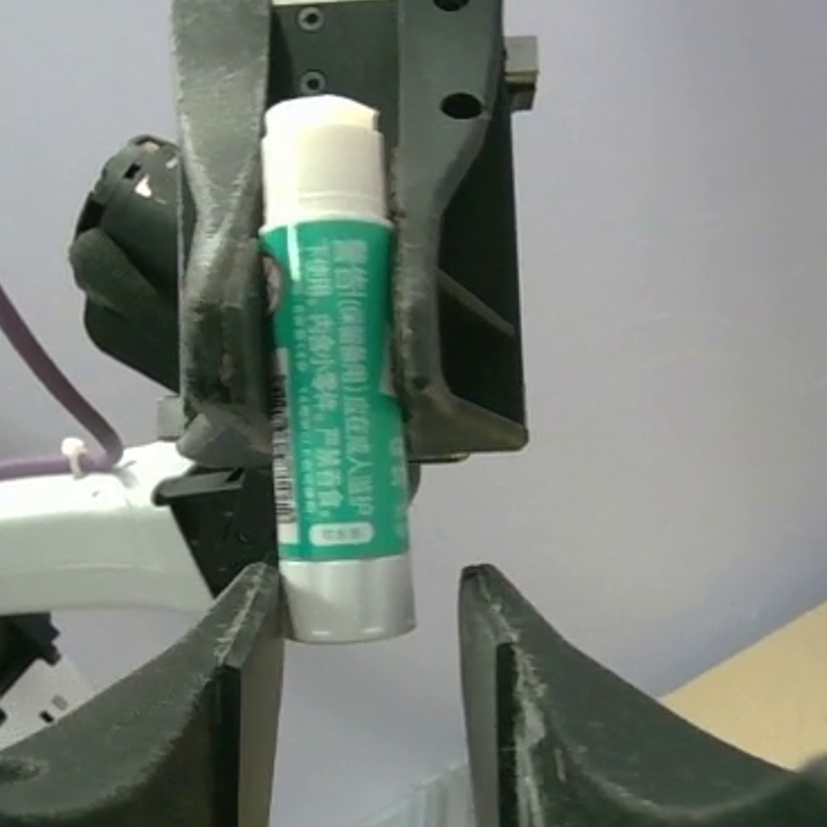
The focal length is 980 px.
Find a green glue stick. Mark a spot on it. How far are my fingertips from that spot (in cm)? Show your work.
Where the fingertips would meet: at (369, 653), depth: about 14.8 cm
Green glue stick: at (340, 477), depth: about 13.7 cm
Ahead = object depth - fingertip depth = 13.7 - 14.8 = -1.1 cm
Right of the fingertips: about -0.4 cm
Down from the fingertips: about -2.7 cm
Straight-line distance = sqrt(ahead^2 + right^2 + down^2) = sqrt((-1.1)^2 + (-0.4)^2 + (-2.7)^2) = 2.9 cm
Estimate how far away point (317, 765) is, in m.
0.85
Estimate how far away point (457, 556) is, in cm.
76.2
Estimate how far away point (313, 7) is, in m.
0.21
